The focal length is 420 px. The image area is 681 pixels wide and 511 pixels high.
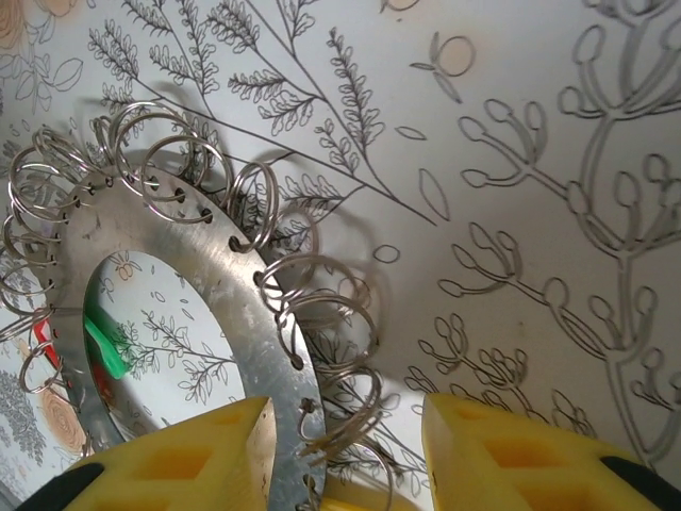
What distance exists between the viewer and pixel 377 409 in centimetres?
10.5

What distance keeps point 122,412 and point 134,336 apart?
0.044m

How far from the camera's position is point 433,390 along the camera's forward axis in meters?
0.096

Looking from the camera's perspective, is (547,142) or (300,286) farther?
(300,286)

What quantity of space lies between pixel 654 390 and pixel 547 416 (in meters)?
0.020

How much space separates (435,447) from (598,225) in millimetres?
52

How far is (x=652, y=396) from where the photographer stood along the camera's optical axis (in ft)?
0.239

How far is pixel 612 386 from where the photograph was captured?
0.249 feet

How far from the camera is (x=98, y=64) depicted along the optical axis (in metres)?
0.129

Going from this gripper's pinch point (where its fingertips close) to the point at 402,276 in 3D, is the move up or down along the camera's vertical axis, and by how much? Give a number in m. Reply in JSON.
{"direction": "up", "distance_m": 0.031}

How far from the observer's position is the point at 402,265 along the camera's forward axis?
3.62 inches

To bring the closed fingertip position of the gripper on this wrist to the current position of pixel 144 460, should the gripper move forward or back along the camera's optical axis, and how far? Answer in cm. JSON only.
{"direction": "back", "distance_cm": 2.8}

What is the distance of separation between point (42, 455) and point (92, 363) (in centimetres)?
12.0

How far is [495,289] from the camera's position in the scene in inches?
3.25

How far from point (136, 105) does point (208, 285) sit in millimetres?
58

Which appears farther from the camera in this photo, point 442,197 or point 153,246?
point 153,246

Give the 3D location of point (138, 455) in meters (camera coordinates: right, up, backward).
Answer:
(-0.033, -0.032, -0.066)

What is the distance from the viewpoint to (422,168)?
8.4 cm

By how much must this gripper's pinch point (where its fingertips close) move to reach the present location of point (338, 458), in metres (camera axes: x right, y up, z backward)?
(-0.003, -0.022, -0.023)

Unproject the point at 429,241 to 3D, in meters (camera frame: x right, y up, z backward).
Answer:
(0.018, 0.003, -0.087)

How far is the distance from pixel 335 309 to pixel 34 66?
14.3cm

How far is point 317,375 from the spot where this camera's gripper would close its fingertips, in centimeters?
2.1

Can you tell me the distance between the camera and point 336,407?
0.112 m

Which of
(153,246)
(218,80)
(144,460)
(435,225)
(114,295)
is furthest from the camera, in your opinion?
(114,295)

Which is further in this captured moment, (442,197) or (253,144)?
(253,144)

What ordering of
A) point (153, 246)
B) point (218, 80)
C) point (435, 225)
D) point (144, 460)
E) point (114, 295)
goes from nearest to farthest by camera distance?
point (144, 460)
point (435, 225)
point (218, 80)
point (153, 246)
point (114, 295)

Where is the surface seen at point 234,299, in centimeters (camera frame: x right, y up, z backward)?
(-3.2, -1.3, -12.2)
